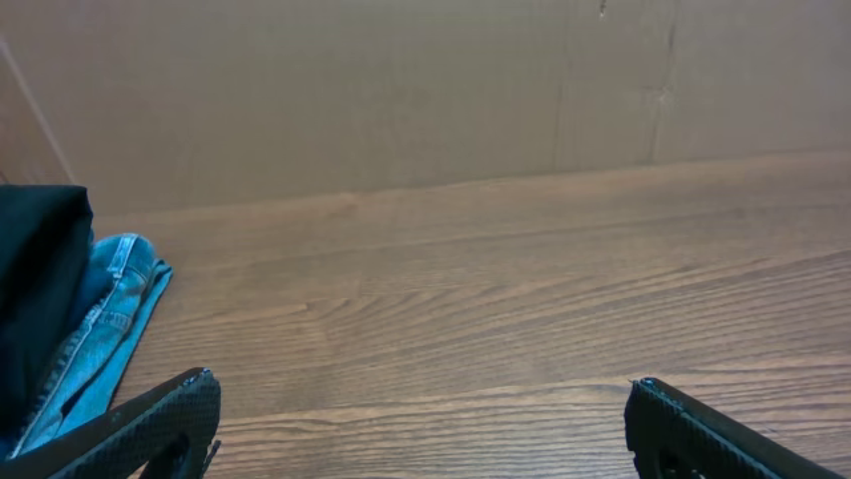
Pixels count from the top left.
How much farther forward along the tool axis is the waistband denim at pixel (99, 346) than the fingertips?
18.7 cm.
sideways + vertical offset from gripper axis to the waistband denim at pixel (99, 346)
Left by 25.1 cm / down by 14.5 cm.
